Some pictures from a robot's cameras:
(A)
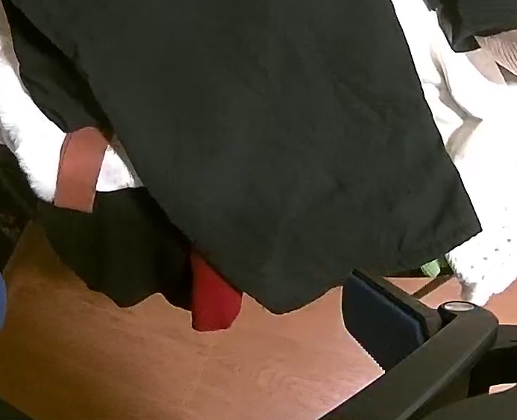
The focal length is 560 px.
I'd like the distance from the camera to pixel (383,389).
7.8 cm
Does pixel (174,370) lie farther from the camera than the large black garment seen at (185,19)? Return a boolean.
true
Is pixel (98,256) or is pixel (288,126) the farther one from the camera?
pixel (98,256)
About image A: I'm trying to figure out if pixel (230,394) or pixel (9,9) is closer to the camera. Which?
pixel (9,9)
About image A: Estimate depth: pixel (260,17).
42.2 cm
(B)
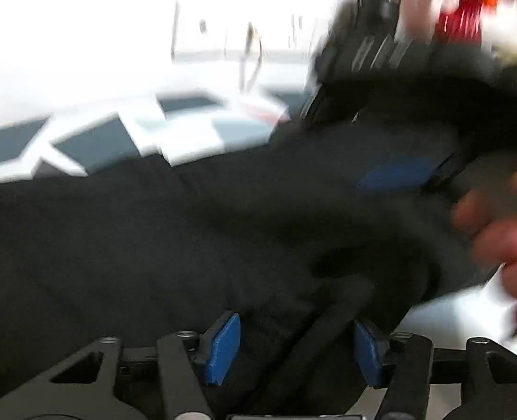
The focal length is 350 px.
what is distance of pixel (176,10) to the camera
42.9 cm
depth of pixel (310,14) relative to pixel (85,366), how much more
43.7 cm
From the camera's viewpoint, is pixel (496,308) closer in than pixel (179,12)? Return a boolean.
true
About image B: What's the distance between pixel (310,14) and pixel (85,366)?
58.9 cm
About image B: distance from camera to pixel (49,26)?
35.2 cm
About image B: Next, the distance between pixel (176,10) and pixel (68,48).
15.5 cm
